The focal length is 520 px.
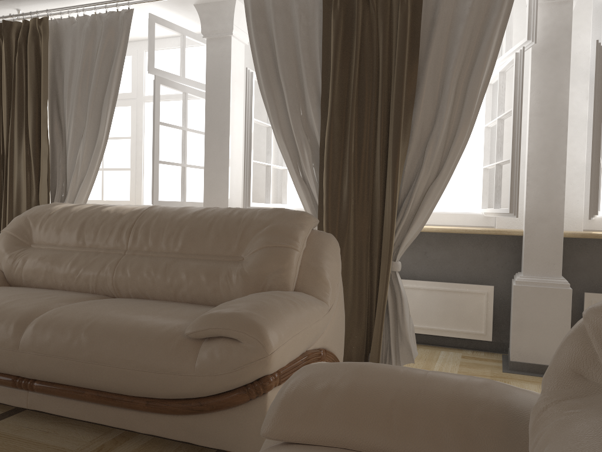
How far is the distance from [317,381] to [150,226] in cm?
173

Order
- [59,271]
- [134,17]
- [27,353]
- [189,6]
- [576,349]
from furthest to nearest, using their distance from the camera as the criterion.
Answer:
[134,17]
[189,6]
[59,271]
[27,353]
[576,349]

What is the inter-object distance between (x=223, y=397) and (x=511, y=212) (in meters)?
1.90

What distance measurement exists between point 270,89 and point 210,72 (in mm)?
766

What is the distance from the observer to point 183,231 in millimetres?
2498

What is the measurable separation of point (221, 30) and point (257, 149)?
2.88 feet

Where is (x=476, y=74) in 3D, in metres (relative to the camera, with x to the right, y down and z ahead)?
(0.91, -0.79, 2.70)

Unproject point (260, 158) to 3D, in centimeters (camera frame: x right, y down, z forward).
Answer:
(-31, -52, 396)

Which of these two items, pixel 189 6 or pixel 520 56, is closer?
pixel 520 56

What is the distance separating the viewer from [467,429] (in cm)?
91

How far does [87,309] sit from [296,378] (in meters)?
1.29

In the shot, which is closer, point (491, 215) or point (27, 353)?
point (27, 353)

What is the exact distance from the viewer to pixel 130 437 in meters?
2.01

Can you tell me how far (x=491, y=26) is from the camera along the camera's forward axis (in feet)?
8.76

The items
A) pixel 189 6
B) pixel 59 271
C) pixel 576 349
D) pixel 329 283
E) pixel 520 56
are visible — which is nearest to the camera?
pixel 576 349

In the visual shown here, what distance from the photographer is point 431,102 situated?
9.25 feet

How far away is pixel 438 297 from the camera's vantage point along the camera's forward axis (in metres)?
3.41

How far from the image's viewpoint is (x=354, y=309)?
2.90 meters

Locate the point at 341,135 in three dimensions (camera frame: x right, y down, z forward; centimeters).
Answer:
(22, -50, 289)

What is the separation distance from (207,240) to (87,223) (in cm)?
73

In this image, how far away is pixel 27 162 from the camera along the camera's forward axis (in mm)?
3752

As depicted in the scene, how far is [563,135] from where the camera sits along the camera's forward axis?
2899mm

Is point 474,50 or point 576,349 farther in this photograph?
point 474,50
